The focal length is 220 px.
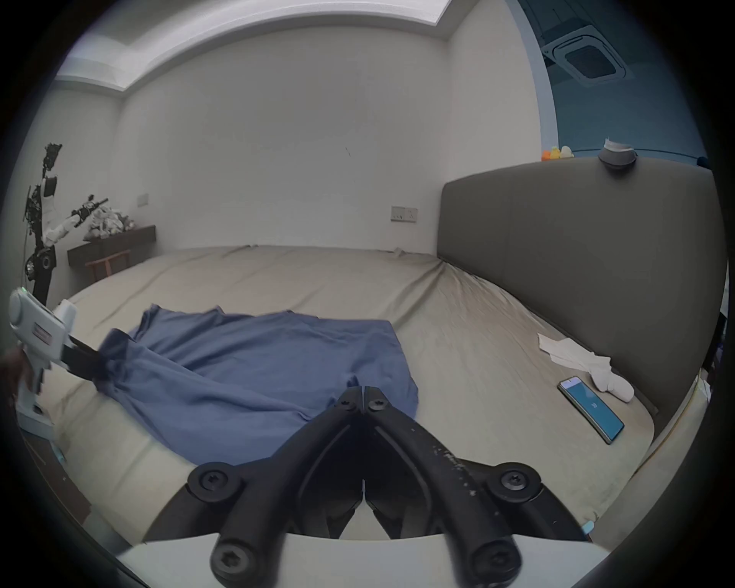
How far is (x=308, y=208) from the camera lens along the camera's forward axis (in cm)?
129.2

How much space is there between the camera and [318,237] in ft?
4.49

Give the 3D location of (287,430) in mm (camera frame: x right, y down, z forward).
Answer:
(-88, 148, 197)

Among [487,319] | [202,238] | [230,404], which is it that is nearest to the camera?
[230,404]

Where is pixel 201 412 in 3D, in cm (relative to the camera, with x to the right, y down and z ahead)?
(-21.3, 15.0, 19.7)

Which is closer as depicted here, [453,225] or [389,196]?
[453,225]

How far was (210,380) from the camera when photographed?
25.1 cm

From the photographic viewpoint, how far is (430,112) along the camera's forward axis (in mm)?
1092

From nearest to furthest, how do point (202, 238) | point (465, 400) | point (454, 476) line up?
point (454, 476) → point (465, 400) → point (202, 238)

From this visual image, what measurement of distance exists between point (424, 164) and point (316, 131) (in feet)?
2.41

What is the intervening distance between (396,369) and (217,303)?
0.51 m

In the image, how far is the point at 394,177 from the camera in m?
1.26

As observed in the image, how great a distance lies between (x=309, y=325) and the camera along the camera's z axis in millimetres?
413

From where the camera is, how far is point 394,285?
2.386ft

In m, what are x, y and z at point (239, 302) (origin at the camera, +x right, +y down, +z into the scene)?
(-0.347, 0.022, 0.523)

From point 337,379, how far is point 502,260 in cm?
74.4

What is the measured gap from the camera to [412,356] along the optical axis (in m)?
0.37

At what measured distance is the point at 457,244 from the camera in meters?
1.10

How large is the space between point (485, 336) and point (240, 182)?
1.58 meters

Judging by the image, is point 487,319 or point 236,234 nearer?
point 487,319

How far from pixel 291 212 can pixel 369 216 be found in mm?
510

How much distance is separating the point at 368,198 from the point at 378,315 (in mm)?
1031
